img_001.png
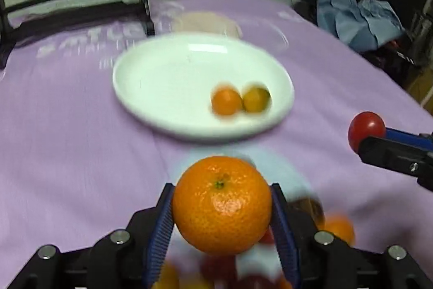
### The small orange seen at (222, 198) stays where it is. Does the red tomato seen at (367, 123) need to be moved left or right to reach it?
left

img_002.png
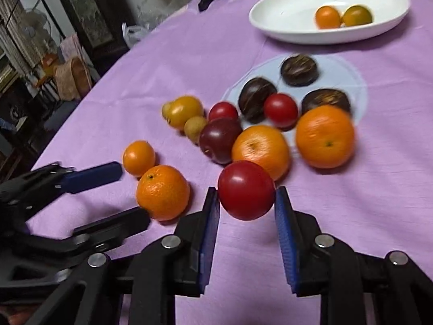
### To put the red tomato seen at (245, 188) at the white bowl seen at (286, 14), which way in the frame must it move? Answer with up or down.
up

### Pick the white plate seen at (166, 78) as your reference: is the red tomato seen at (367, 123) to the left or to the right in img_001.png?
right

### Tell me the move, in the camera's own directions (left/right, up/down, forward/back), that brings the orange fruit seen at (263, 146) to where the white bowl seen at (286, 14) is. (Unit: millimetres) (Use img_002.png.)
right: 56, up: 215, forward: 226

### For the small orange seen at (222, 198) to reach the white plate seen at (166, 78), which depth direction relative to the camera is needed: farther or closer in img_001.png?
farther

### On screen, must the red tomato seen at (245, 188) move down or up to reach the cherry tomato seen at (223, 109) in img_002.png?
up

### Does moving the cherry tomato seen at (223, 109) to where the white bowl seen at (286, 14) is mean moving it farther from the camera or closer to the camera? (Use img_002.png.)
farther

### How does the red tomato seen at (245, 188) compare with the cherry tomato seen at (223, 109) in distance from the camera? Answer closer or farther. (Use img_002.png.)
closer

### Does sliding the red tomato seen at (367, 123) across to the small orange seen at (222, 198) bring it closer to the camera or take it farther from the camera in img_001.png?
closer

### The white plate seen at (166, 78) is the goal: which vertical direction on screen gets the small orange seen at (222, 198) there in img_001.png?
up

